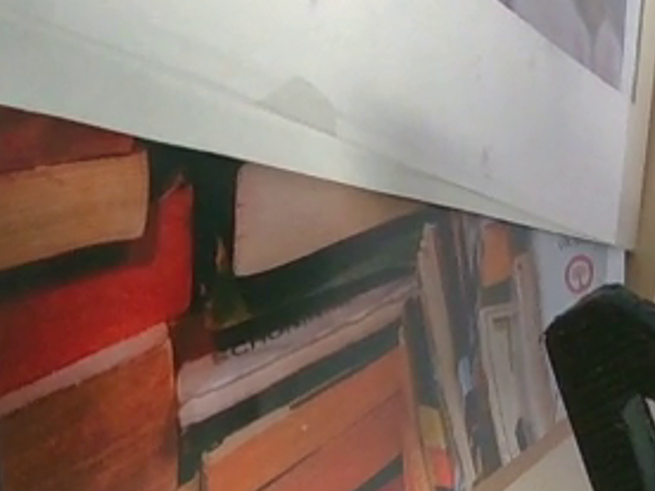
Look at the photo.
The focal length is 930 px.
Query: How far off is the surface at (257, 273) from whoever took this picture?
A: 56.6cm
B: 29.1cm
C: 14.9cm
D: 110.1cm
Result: C
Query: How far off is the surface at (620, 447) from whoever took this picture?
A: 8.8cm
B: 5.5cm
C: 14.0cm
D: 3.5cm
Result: C
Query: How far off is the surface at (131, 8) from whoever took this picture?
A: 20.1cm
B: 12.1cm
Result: B
